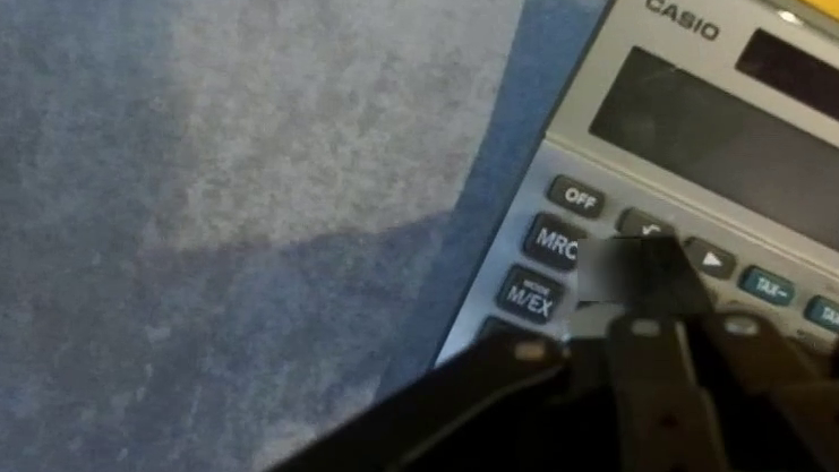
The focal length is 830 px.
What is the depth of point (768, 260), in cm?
20.7
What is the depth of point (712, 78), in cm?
19.4
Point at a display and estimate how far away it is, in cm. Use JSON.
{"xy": [693, 129], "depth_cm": 19.8}
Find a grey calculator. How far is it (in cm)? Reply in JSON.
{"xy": [753, 137], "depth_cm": 19.9}
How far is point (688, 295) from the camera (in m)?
0.140
